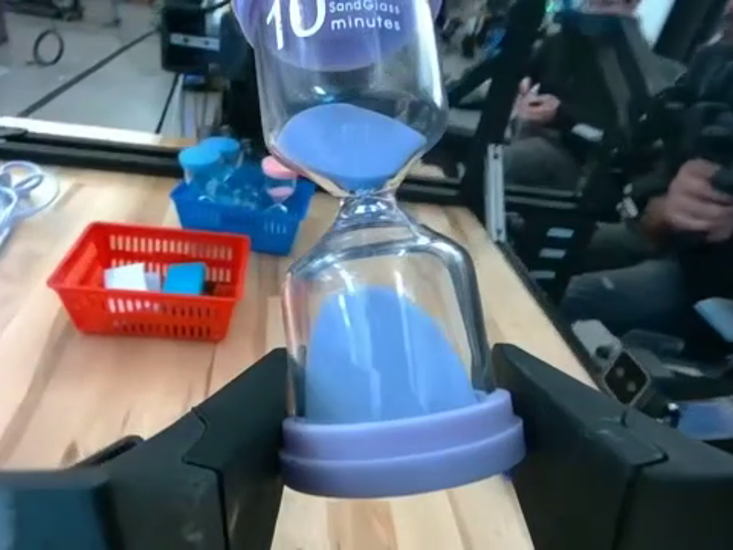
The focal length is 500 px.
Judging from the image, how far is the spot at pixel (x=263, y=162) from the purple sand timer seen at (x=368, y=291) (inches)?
19.6
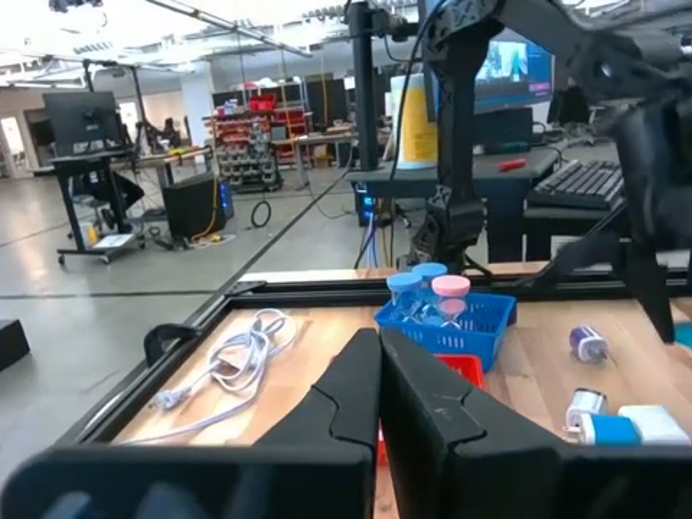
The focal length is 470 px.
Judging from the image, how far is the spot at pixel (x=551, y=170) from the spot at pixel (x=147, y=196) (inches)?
186.5
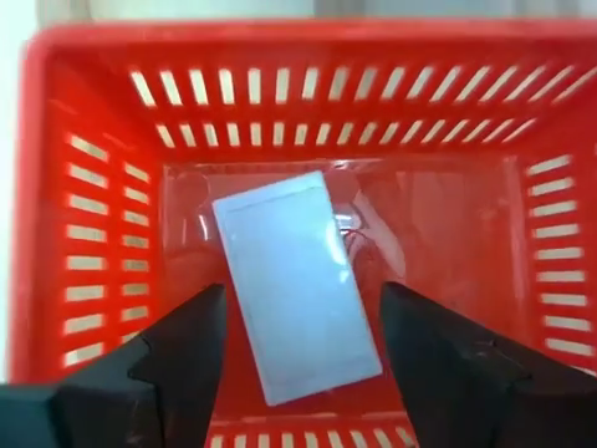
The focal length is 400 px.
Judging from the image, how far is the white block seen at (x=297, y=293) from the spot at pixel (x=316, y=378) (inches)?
0.9
